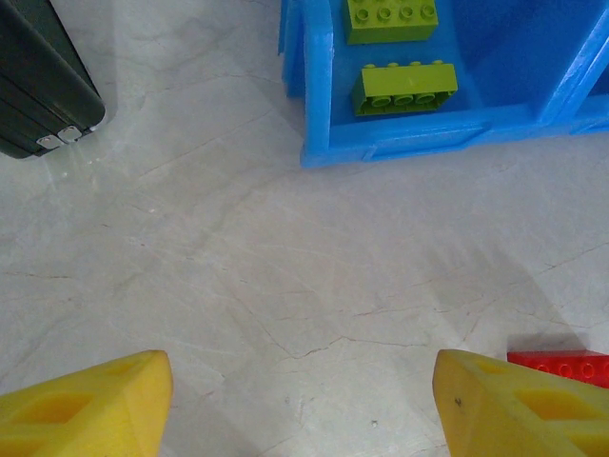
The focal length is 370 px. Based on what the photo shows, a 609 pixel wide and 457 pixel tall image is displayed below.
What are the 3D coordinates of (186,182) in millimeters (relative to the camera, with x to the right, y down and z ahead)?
(-76, -32, 255)

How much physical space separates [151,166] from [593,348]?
0.342m

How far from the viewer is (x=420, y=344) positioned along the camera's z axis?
0.257m

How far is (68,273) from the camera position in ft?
0.787

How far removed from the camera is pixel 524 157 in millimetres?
283

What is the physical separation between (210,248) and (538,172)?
250 millimetres

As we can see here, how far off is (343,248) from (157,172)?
0.138 meters

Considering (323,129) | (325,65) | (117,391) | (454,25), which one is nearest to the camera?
(117,391)

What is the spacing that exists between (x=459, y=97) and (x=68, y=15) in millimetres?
288

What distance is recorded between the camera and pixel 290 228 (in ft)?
0.847

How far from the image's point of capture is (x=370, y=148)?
218 mm

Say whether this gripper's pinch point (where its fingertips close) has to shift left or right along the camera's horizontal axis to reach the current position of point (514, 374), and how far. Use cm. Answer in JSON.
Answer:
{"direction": "right", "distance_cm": 4.3}

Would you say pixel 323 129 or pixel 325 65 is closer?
pixel 325 65

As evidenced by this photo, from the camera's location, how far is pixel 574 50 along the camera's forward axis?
19.4cm

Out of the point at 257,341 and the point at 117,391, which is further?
the point at 257,341

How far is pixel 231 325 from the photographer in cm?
24.6

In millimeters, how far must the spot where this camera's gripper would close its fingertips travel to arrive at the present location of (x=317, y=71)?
132

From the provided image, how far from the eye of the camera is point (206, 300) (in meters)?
0.247

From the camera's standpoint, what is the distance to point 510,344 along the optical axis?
26.4cm

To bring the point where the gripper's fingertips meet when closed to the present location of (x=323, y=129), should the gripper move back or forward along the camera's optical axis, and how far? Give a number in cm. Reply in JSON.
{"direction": "forward", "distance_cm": 10.6}

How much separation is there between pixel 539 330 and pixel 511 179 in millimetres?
112

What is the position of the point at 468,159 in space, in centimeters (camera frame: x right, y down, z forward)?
(12.7, -5.3, 27.8)

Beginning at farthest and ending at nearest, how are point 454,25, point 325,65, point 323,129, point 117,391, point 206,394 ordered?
point 454,25 → point 206,394 → point 323,129 → point 325,65 → point 117,391

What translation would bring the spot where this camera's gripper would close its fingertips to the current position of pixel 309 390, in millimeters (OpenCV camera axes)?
(6, 71, 154)

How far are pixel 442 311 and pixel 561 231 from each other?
114 millimetres

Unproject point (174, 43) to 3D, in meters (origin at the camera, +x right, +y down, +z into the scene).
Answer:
(-0.089, -0.134, 0.266)
